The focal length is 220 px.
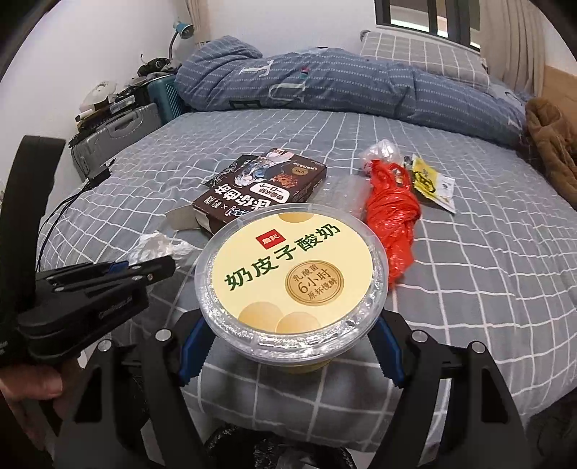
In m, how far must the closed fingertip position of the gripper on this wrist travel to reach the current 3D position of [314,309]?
0.053

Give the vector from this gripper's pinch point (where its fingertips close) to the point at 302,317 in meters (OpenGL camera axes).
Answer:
(0.002, 0.007, 0.054)

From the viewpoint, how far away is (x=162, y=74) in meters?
0.797

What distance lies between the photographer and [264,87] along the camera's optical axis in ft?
2.395

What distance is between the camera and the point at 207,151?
45.7cm

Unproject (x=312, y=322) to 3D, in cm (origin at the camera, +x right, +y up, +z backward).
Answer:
(0.6, -3.0, -7.4)

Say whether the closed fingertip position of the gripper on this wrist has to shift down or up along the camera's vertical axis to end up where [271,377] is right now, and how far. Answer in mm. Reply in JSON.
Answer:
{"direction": "down", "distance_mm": 68}

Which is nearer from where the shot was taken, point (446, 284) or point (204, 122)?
point (446, 284)

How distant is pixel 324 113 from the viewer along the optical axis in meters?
0.708

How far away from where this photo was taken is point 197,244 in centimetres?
23.7

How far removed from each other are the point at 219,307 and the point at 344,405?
119 millimetres

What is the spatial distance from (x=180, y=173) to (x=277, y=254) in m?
0.379

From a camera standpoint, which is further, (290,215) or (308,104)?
(308,104)

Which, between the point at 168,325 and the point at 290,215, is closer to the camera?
the point at 290,215

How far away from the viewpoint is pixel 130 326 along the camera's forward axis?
0.553 feet

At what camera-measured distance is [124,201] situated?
32.3 cm

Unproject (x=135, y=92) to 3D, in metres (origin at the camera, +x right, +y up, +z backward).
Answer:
(-0.789, 0.710, -0.717)

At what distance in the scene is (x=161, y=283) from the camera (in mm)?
195

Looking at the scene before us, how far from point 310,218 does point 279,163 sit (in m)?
0.179

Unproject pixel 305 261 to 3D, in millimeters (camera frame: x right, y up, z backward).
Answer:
(5, -11, -94)

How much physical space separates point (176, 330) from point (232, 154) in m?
0.416

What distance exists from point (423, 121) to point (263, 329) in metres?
0.854

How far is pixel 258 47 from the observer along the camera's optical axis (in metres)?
0.921

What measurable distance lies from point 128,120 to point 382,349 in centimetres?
113.3

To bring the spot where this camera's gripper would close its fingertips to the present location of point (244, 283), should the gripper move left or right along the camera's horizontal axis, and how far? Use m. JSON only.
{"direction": "left", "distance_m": 0.022}

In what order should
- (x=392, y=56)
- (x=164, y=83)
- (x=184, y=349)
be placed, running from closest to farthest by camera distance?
(x=184, y=349) < (x=392, y=56) < (x=164, y=83)

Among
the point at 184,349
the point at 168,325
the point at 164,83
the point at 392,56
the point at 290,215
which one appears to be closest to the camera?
the point at 184,349
